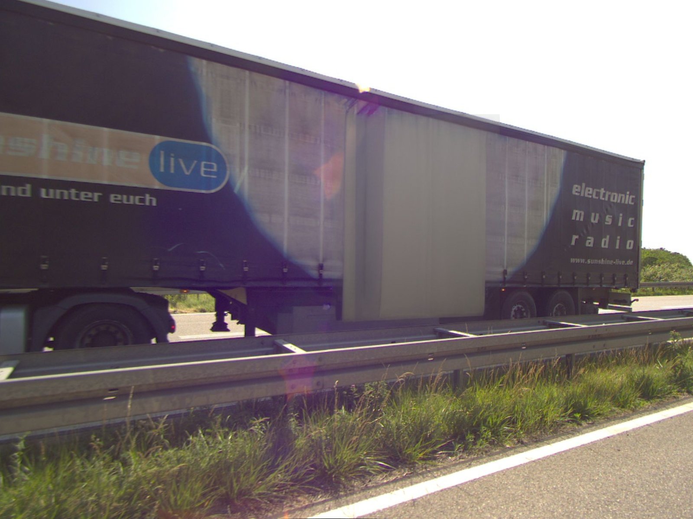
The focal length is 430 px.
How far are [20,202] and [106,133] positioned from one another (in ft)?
4.74

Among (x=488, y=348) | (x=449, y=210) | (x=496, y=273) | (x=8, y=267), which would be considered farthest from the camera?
(x=496, y=273)

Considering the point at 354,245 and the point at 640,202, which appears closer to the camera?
the point at 354,245

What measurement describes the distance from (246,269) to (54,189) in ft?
7.32

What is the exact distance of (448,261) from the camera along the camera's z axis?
733 cm

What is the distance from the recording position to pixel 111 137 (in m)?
4.66

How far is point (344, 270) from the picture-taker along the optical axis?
20.5ft

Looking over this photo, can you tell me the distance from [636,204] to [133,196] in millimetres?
10993

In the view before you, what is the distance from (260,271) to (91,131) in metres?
2.42

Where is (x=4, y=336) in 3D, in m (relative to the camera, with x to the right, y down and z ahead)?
(-3.62, 0.79, 4.42)

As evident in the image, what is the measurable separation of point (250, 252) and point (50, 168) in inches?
91.5

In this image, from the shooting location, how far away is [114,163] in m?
4.66

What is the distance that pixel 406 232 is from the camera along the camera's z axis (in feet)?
22.4

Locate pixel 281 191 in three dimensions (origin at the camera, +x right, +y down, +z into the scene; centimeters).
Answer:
(-88, -88, 573)

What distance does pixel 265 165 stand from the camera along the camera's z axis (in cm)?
558

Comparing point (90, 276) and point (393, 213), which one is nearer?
point (90, 276)

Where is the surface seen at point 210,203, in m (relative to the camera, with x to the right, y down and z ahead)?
(-1.68, -0.67, 5.23)

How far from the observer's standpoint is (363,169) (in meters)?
6.42

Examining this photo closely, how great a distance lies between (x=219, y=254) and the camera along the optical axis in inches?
209

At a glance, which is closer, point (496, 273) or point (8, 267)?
point (8, 267)

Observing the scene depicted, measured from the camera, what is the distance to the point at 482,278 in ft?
25.4

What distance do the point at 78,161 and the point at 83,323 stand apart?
167cm

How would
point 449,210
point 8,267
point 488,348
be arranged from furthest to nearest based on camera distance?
point 449,210 → point 8,267 → point 488,348
